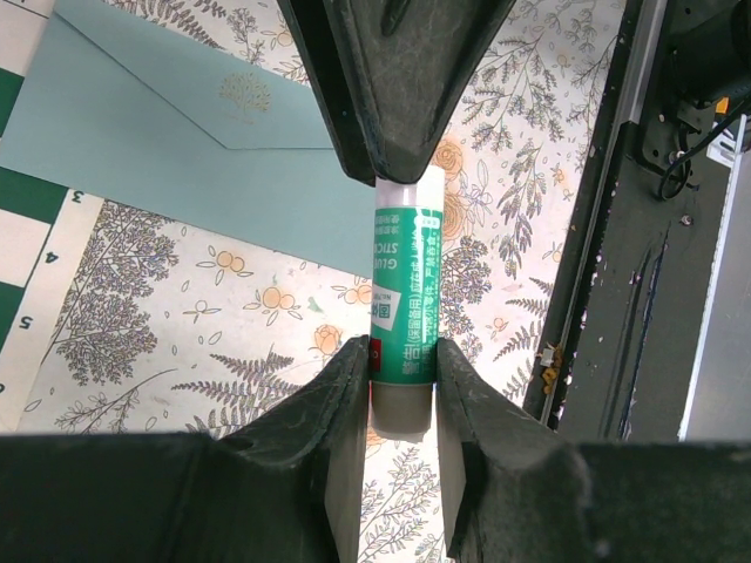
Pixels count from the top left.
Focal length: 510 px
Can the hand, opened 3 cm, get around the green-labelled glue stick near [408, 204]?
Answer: yes
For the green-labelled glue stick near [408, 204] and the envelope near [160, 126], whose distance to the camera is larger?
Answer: the envelope
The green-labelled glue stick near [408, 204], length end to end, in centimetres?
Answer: about 6.9 cm
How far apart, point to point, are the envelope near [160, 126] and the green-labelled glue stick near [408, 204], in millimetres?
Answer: about 235 mm
